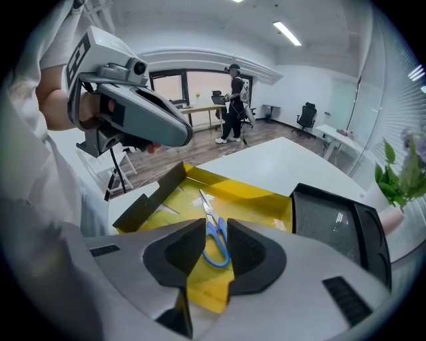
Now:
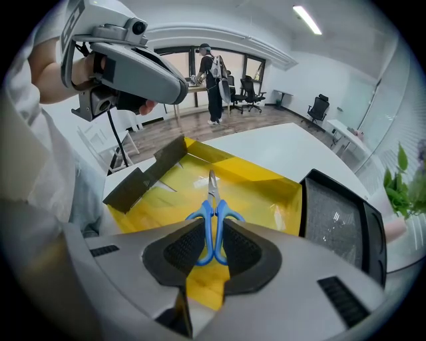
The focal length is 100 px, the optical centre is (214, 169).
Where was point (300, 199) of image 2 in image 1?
[291, 211]
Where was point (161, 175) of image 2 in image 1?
[164, 199]
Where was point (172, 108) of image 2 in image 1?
hidden
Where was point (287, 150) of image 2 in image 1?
[278, 165]
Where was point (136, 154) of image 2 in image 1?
[133, 175]
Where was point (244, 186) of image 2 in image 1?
[240, 203]
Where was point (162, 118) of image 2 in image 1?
hidden
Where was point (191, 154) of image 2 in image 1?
[190, 178]
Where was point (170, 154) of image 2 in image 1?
[171, 179]
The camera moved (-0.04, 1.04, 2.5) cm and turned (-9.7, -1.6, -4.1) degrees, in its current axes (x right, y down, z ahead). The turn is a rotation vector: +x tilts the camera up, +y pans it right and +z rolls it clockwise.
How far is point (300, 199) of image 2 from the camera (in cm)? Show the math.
Match in image 1: (291, 211)
Lens distortion: too large to triangulate
Depth by eye ≈ 12.0 cm
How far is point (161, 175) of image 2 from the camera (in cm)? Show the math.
Match in image 1: (164, 199)
Lens distortion: small
Corrected for the turn = (164, 199) rotated by (9.7, 1.6, 4.1) degrees = (168, 178)
Parallax in x = 168 - 161 = 7 px, too small to triangulate
Depth by eye ≈ 19.5 cm
